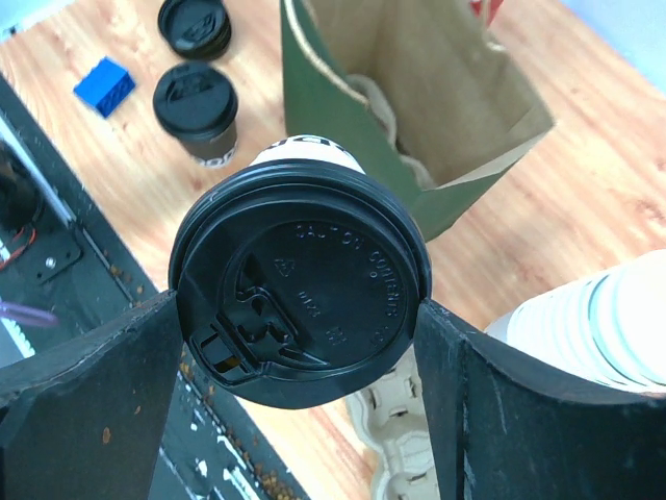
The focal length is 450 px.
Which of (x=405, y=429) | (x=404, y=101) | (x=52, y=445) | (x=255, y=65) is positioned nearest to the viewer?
(x=52, y=445)

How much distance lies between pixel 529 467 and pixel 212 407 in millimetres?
492

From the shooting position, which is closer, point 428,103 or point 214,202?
point 214,202

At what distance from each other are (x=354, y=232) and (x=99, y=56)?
63.2 cm

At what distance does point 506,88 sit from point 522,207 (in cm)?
28.0

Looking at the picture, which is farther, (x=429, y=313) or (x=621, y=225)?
(x=621, y=225)

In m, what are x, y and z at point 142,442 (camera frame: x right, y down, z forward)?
(-0.047, 0.048, 0.108)

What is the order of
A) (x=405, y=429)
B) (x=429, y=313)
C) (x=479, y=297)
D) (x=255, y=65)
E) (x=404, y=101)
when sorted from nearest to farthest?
(x=429, y=313), (x=405, y=429), (x=404, y=101), (x=479, y=297), (x=255, y=65)

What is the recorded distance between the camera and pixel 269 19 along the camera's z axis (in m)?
0.632

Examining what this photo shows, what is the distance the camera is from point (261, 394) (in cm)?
15.3

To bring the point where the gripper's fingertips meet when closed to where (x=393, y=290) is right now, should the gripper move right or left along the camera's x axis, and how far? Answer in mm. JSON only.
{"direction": "right", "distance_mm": 30}

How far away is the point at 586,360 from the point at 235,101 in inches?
15.83

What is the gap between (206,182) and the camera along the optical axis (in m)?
0.566

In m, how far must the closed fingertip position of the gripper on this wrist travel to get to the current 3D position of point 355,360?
0.027

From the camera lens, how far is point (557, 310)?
0.359 m

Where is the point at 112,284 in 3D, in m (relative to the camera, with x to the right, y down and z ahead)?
(-0.266, 0.042, 0.528)

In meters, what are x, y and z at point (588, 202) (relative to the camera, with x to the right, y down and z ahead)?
(0.333, -0.062, 0.592)

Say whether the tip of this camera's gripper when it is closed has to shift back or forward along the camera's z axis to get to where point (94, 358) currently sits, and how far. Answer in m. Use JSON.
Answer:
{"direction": "back", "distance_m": 0.062}

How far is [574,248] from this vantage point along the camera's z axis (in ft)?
1.887

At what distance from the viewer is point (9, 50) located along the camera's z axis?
0.596 metres

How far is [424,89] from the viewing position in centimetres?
44.2

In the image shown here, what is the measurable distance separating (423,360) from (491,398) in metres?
0.051

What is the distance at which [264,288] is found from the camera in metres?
0.138

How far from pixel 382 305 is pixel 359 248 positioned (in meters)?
0.021

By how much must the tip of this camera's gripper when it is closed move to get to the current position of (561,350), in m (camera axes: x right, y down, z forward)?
(0.189, 0.061, 0.203)

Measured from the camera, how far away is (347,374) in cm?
15.1

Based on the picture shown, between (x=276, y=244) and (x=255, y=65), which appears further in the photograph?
(x=255, y=65)
